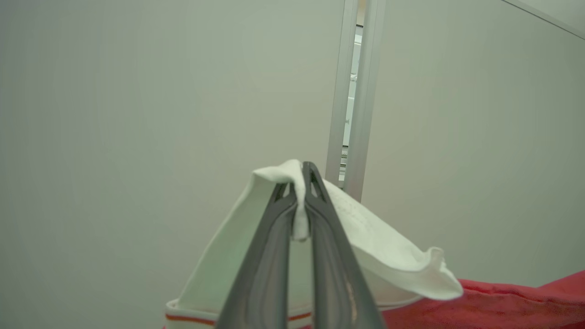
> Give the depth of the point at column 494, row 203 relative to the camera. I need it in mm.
Approximately 529 mm.
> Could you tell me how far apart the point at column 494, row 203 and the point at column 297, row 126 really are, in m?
About 0.525 m, straight-line.
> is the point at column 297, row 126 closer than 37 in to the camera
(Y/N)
Y
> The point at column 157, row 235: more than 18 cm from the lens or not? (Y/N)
Y
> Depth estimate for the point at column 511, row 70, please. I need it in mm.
519 mm or so.
